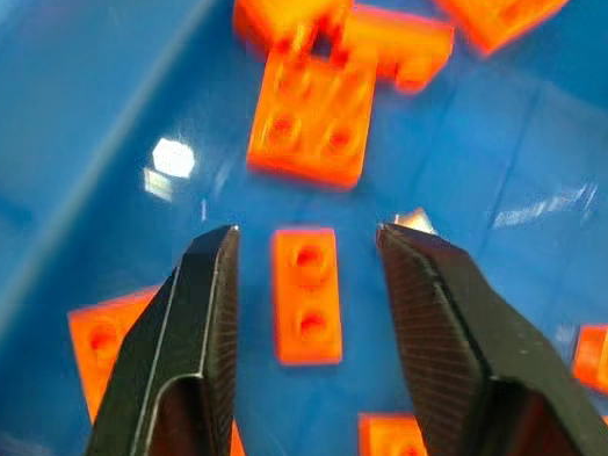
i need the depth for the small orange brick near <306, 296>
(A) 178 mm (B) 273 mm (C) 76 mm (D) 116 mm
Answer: (D)
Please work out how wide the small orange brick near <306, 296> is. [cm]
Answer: 1.7 cm
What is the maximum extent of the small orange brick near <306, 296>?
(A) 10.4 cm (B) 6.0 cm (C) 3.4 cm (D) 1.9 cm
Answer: (C)
